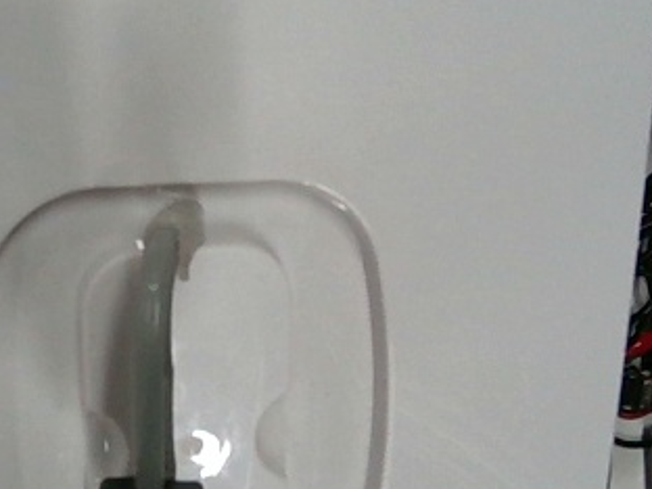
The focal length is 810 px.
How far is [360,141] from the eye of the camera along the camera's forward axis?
0.21 m

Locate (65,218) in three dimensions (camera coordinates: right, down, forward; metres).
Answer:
(-0.063, -0.006, 0.190)

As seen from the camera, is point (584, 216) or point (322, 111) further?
point (584, 216)

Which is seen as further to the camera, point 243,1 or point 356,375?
point 356,375

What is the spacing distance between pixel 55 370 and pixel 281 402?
62 millimetres

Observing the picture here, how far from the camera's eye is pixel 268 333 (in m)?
0.21

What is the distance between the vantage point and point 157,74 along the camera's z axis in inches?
7.40

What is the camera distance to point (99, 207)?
19.2cm

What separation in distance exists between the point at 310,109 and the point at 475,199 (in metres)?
0.05

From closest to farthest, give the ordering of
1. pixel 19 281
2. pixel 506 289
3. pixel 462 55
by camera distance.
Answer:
1. pixel 19 281
2. pixel 462 55
3. pixel 506 289

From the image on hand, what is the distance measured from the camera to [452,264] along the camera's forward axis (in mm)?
226

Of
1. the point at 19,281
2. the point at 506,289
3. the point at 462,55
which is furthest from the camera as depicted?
the point at 506,289

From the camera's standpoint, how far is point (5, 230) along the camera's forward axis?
7.25 inches

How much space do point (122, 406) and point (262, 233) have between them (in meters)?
0.06

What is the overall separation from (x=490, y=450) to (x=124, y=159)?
5.42 inches

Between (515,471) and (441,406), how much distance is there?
0.04m

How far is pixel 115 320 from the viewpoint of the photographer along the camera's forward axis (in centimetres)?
19.7

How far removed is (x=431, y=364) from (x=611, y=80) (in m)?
0.09

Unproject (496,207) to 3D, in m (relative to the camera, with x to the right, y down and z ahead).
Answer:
(0.045, -0.010, 0.226)

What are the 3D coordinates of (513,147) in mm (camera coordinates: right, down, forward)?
(48, -25, 223)

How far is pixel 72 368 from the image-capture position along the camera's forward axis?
7.75 inches

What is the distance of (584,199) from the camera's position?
23.3cm

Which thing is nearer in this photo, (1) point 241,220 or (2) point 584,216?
(1) point 241,220
